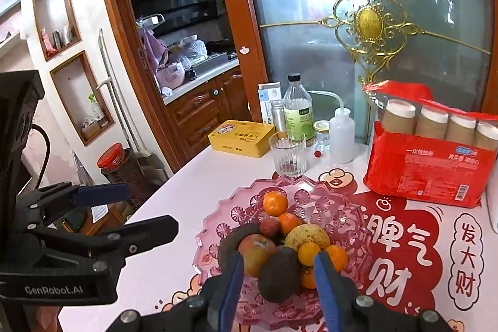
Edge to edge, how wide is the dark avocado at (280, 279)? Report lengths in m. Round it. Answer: Around 0.06 m across.
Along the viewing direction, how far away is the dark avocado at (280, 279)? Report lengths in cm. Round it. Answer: It's roughly 30 cm from the lens.
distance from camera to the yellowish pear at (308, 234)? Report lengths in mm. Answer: 338 mm.
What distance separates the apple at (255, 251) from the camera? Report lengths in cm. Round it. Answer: Maybe 33 cm.
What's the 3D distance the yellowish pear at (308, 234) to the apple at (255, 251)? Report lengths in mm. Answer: About 82 mm apart.
